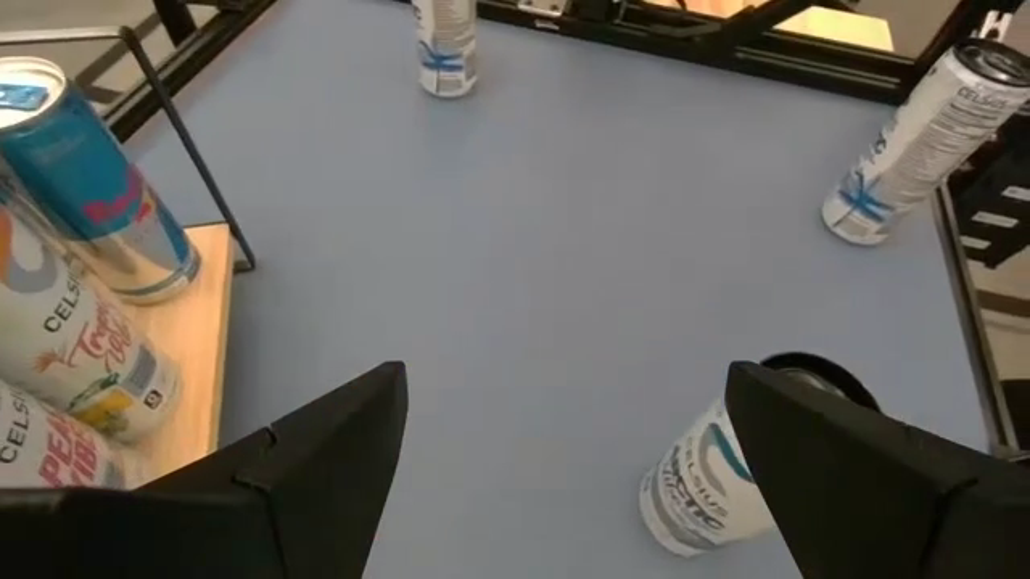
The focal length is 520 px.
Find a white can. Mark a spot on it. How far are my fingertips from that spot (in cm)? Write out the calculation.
Where the fingertips would meet: at (568, 385), depth ≈ 11.0 cm
White can: at (448, 55), depth ≈ 48.9 cm
Ahead = object depth - fingertip depth = 48.9 - 11.0 = 37.9 cm
Right of the fingertips ≈ -7.8 cm
Down from the fingertips ≈ -24.4 cm
Distance = sqrt(ahead^2 + right^2 + down^2) = sqrt(37.9^2 + (-7.8)^2 + (-24.4)^2) = 45.7 cm
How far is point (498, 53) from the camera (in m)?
0.605
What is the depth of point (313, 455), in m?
0.068
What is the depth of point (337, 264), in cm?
42.1
